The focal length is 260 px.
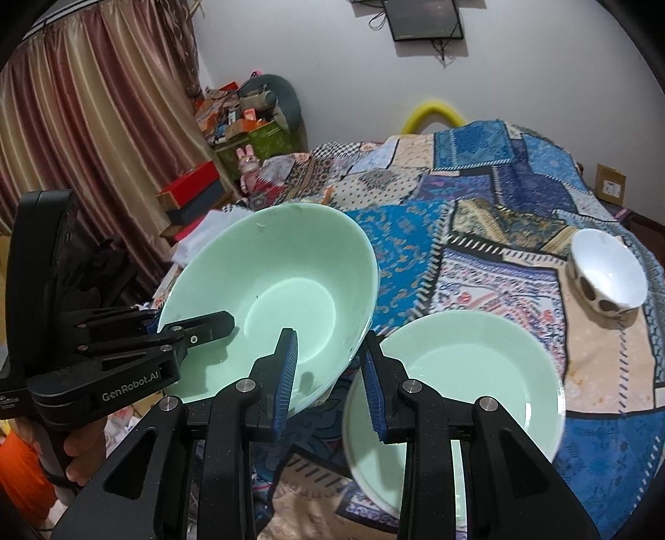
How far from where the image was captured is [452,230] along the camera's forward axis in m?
0.325

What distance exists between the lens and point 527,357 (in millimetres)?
168

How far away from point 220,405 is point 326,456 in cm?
16.8

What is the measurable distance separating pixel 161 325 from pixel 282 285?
91mm

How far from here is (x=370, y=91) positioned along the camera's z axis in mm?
1265

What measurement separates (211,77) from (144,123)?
31.46 inches

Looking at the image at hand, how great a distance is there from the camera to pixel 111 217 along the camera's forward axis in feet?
3.744

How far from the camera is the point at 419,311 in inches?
10.14

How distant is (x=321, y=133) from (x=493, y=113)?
1174 mm

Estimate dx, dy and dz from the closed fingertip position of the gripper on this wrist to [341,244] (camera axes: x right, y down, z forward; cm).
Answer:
(0.8, -5.5, 1.6)

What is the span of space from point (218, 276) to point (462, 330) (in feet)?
0.703

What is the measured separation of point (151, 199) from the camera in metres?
1.298

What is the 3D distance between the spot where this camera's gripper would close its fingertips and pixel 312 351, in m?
0.020

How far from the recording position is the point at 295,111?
1454mm

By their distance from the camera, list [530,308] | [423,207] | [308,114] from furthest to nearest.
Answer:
1. [308,114]
2. [423,207]
3. [530,308]

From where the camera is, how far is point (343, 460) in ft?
0.572

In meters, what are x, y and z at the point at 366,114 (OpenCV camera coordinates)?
(0.263, -1.036, 1.394)

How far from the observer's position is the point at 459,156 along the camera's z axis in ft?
2.043

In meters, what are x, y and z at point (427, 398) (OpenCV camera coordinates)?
(0.031, 0.037, 0.067)

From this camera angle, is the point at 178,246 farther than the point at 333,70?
No

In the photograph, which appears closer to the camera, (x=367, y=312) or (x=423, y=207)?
(x=367, y=312)

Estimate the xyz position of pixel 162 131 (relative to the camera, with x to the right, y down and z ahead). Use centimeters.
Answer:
(-108.8, -97.2, 126.2)

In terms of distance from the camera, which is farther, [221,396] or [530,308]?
[530,308]

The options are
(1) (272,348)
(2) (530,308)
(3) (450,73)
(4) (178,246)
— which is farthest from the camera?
(3) (450,73)

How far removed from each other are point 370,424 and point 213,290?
6.26 inches

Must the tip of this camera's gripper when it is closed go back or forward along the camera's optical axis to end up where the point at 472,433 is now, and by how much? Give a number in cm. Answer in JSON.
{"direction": "back", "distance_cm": 7.1}

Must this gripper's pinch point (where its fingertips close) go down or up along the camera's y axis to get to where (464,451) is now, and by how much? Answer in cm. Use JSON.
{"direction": "down", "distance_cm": 1.8}
